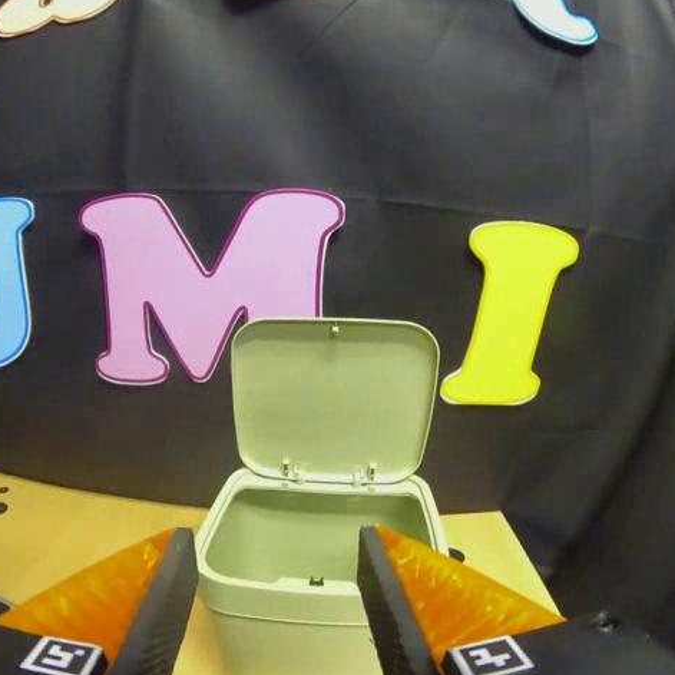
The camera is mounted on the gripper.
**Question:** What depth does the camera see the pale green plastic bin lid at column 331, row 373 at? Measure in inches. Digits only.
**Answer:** 16.6

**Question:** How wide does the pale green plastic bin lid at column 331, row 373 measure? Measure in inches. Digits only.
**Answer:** 7.6

